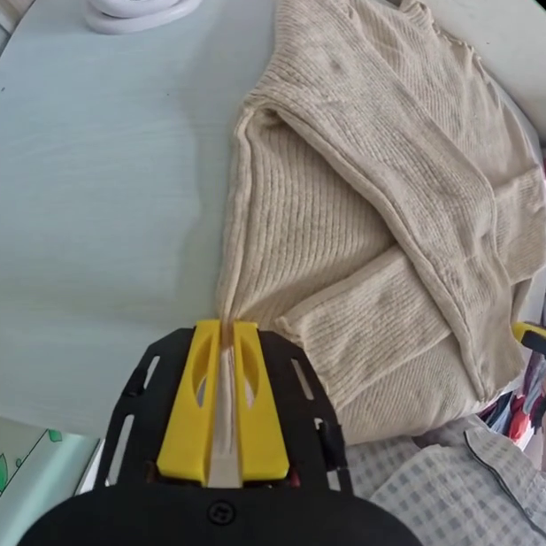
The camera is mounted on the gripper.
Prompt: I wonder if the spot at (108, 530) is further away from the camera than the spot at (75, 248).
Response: no

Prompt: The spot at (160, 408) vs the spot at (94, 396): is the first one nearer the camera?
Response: yes

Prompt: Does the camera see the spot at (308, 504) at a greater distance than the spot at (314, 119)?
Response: no

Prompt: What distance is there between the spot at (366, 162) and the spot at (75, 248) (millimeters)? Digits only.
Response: 202

